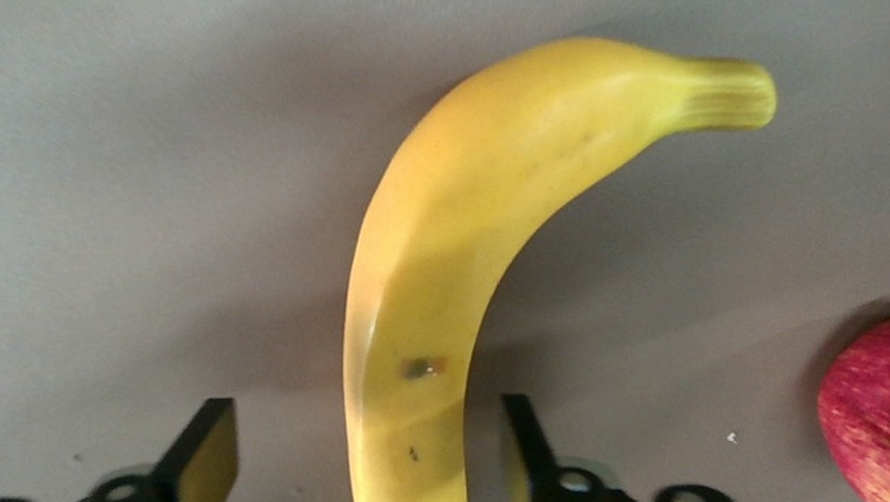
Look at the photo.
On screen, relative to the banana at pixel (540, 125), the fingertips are lower.
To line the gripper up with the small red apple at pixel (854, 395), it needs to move 14.4 centimetres to the right.
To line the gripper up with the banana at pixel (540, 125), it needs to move 4.0 centimetres to the right.
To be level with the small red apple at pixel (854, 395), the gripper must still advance 1.1 centimetres.
